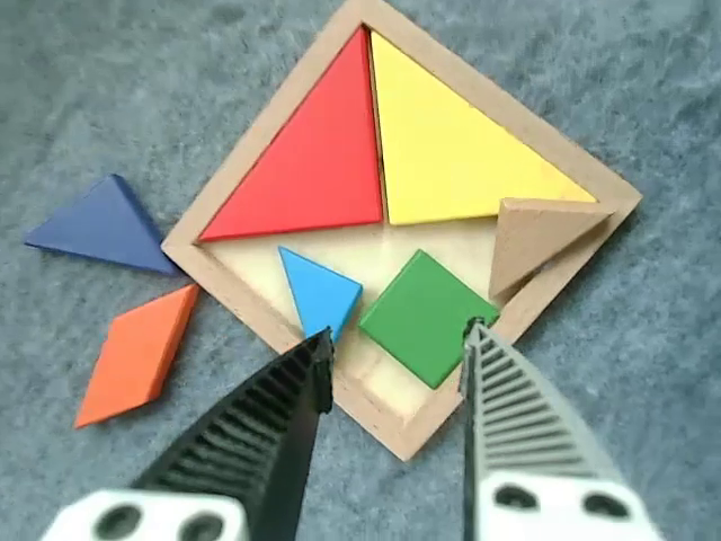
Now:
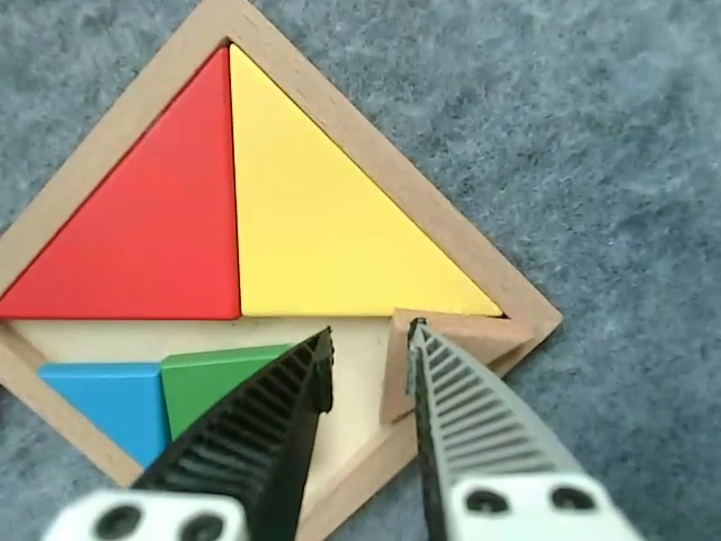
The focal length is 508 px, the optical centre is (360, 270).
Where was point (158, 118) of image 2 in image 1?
[316, 84]
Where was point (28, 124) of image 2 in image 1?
[222, 105]
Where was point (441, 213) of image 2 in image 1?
[530, 123]
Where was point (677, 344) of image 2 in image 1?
out of view
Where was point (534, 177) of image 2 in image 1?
[601, 91]
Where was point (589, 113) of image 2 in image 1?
[638, 34]
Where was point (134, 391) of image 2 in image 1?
[306, 286]
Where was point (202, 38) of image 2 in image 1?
[345, 24]
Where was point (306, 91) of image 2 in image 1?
[421, 48]
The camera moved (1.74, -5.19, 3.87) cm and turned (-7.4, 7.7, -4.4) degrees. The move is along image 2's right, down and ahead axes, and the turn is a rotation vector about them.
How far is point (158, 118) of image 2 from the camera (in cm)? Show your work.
Same point in image 1: (316, 84)
Lens distortion: small
With the camera's turn undone = (316, 84) rotated by (7.4, -7.7, 4.4) degrees = (260, -5)
Shift in y = -5 - 118 = -123 px
Pixels from centre = -5 - 270 = -275 px
Depth = (focal length * move down - pixels from centre * move ahead) / shift = (508 * (-5.19) - (-275) * 3.87) / (-123) = (-2636.52 - (-1064.25)) / (-123) = -1572.27 / (-123) = 12.8 cm
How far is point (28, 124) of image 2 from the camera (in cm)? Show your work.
Same point in image 1: (222, 105)
Lens distortion: small
With the camera's turn undone = (222, 105) rotated by (7.4, -7.7, 4.4) degrees = (153, 5)
Shift in x = 153 - 28 = 125 px
Pixels from centre = 153 - 360 = -207 px
Depth = (focal length * move right - pixels from centre * move ahead) / shift = (508 * 1.74 - (-207) * 3.87) / 125 = (883.92 - (-801.09)) / 125 = 1685.01 / 125 = 13.5 cm
